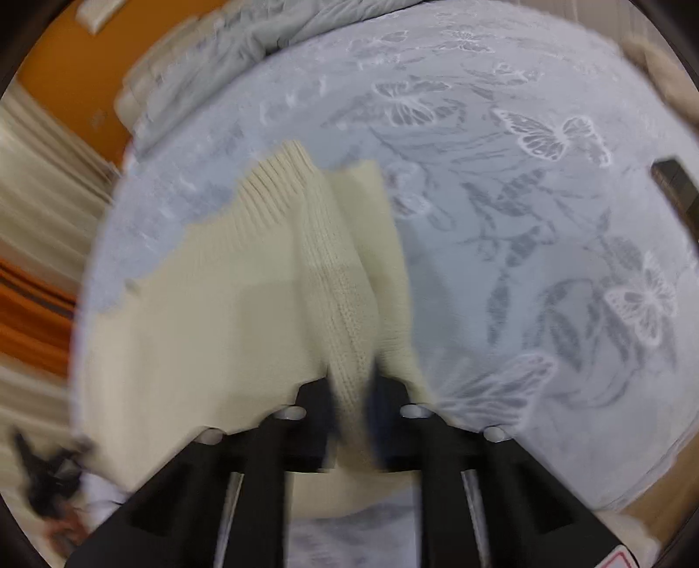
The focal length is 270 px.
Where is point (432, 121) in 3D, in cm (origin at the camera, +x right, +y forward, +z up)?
(7.7, 21.1, 16.5)

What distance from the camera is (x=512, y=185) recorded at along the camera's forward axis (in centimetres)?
15.9

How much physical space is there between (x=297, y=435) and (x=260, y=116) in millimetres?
470

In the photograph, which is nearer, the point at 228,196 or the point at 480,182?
the point at 480,182

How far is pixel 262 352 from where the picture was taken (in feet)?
0.57

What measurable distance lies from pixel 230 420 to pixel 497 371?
6.94 inches

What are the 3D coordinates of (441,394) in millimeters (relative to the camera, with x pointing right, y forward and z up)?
(49, 134, -54)

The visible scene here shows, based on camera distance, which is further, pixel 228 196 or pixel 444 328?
pixel 228 196

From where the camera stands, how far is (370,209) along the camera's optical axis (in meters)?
0.17

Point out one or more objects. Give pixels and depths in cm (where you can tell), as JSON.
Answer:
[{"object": "butterfly bedspread", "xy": [546, 219], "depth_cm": 14.1}, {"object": "dark box", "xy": [677, 184]}]

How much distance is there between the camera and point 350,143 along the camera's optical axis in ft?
0.78

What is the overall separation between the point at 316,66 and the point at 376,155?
1.296 ft

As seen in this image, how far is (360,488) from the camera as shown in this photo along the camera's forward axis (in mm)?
121

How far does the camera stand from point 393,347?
0.454ft

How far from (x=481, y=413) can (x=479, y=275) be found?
8.0cm

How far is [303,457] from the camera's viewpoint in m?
0.07

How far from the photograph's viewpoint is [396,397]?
8.9cm

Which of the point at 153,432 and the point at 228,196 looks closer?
the point at 153,432
